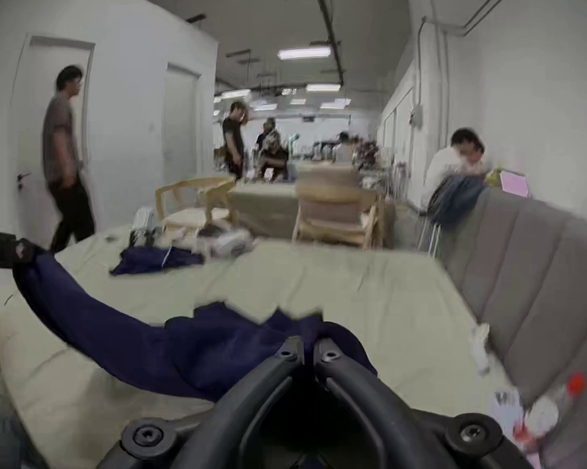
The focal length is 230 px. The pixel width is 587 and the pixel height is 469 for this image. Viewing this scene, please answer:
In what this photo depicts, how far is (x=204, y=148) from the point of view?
352.7cm

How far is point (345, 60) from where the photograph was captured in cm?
640.6

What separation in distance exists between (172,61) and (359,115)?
6.531 metres

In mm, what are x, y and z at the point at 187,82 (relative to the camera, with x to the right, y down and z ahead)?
(-1664, -2318, 2827)

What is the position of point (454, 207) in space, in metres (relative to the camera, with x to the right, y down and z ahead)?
(0.534, -0.092, 0.642)

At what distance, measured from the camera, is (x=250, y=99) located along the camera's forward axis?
762.5cm

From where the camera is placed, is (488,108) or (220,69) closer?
(488,108)

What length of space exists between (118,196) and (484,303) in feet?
9.932

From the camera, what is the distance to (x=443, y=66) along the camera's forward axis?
2.362m

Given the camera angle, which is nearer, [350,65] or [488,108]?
[488,108]

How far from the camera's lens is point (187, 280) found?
723 mm

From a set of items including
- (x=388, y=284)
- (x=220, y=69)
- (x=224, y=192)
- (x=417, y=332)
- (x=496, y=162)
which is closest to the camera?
(x=417, y=332)

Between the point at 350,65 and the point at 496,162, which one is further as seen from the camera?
the point at 350,65

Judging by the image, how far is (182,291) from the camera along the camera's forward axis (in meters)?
0.666

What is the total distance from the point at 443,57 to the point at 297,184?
3.367 metres

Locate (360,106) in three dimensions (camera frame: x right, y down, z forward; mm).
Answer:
(2248, -4492, 7050)

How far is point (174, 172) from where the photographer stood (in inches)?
117.74

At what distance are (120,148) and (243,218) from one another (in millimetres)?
1668

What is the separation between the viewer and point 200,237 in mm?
975

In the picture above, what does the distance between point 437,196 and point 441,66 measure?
3.326m

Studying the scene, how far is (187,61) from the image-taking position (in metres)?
2.597

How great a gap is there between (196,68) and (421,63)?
3649mm

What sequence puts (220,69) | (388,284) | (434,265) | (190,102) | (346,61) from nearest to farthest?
1. (388,284)
2. (434,265)
3. (190,102)
4. (346,61)
5. (220,69)
